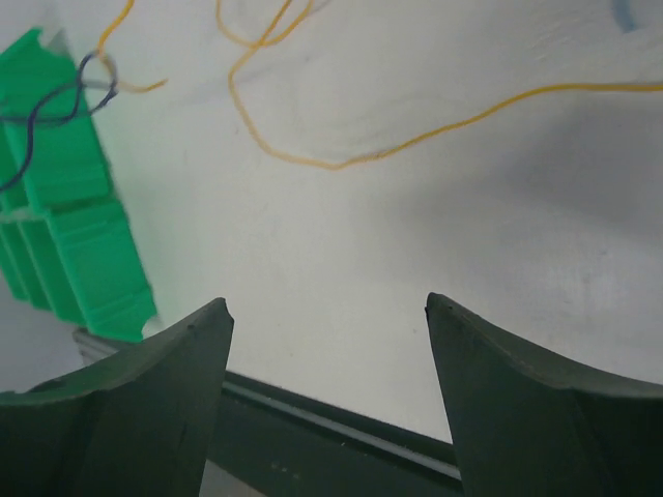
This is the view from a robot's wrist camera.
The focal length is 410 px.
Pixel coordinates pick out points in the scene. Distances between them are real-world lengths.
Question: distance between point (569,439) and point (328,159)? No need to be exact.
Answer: 22 cm

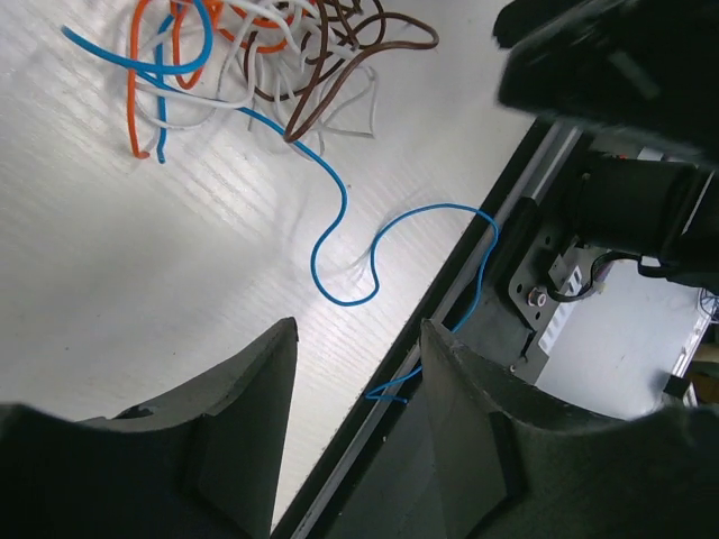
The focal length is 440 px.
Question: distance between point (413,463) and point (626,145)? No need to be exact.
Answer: 27 cm

